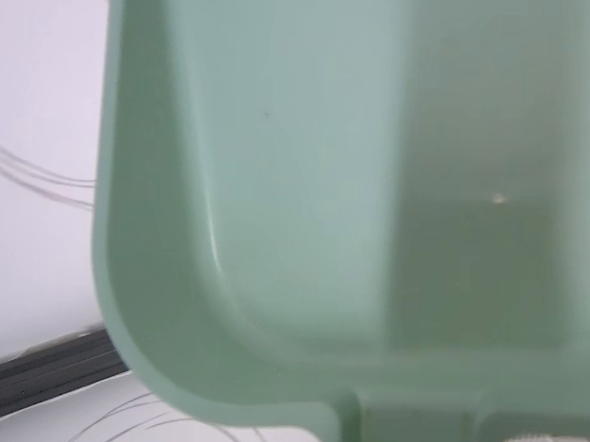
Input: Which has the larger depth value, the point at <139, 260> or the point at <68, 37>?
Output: The point at <68, 37>.
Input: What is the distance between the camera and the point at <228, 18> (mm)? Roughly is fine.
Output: Approximately 128 mm.
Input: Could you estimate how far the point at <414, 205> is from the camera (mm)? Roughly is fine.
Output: Approximately 108 mm.
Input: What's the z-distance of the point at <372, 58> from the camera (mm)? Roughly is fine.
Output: Approximately 114 mm.
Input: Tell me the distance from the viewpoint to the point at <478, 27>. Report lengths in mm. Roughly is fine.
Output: Approximately 104 mm.
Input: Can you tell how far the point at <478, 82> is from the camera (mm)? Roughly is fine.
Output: Approximately 103 mm.
